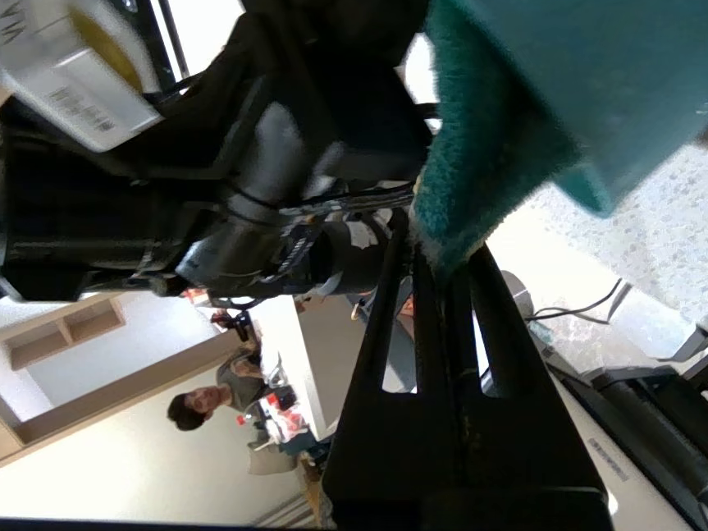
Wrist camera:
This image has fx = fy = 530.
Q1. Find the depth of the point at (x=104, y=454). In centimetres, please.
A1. 394 centimetres

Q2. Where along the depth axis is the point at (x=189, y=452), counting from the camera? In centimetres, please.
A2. 419 centimetres

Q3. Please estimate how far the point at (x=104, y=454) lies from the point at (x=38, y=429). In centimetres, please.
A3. 47 centimetres

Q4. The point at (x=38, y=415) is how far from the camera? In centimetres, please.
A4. 400 centimetres

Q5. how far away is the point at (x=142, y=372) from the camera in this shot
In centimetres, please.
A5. 422 centimetres

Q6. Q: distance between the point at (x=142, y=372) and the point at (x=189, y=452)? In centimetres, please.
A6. 72 centimetres

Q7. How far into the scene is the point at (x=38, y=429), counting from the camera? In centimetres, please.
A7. 386 centimetres

